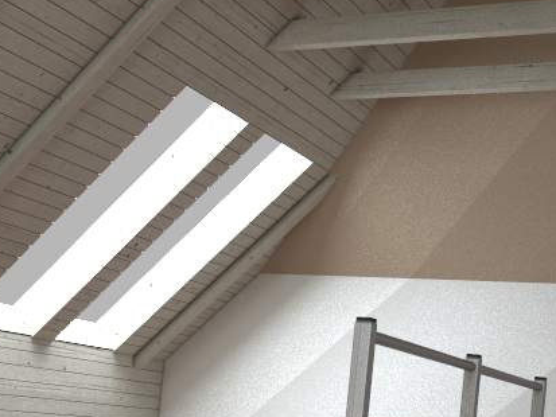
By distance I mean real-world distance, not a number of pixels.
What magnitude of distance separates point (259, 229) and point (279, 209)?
0.41ft

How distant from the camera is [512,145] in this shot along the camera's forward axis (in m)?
4.86

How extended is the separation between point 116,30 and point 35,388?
1752 mm

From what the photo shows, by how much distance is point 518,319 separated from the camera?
200 inches

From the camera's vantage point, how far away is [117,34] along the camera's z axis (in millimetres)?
3606

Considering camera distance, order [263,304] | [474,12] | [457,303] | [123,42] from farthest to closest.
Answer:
1. [263,304]
2. [457,303]
3. [474,12]
4. [123,42]

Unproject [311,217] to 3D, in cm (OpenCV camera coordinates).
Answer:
(15, 4, 535)

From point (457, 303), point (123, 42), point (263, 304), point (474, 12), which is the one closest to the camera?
point (123, 42)

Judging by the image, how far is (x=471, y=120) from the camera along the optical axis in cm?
488

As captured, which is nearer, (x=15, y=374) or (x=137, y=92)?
(x=137, y=92)

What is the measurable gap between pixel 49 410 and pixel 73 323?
1.53ft

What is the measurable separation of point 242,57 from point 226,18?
0.25 m

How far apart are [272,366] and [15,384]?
1.34 meters

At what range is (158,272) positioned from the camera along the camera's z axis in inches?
207

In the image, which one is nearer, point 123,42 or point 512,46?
point 123,42

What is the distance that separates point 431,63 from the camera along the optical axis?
4.84m

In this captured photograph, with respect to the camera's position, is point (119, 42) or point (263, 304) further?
point (263, 304)

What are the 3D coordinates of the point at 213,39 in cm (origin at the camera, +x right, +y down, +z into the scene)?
(-21, -54, 395)

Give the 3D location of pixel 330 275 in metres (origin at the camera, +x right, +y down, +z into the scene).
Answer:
(0.24, 0.31, 5.45)

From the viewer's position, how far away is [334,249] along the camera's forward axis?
17.7 ft

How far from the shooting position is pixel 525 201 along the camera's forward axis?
4.94 m

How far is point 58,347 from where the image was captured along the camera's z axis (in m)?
4.88

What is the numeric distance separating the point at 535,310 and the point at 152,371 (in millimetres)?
1779
